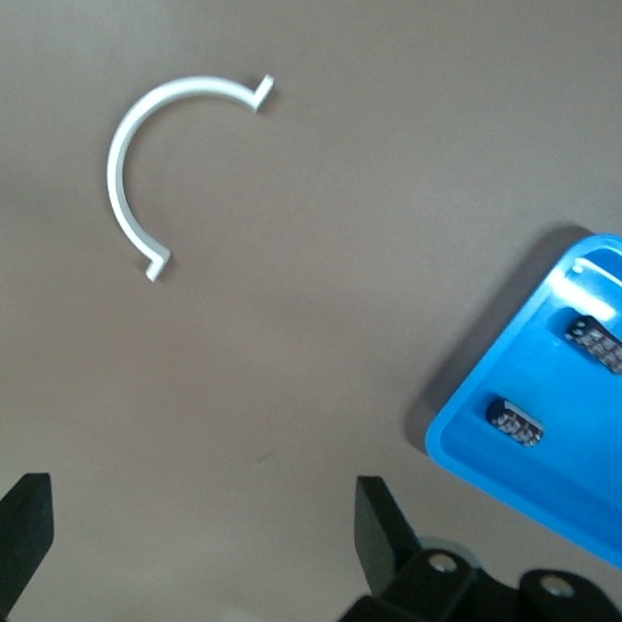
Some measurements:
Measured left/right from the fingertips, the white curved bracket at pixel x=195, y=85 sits 24 mm left.
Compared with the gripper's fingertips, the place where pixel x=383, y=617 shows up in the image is lower.
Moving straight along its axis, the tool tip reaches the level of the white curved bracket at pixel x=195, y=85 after 282 mm.
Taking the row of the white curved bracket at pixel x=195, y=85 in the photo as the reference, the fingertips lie below it.
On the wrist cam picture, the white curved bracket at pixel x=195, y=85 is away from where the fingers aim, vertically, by 222 mm up.
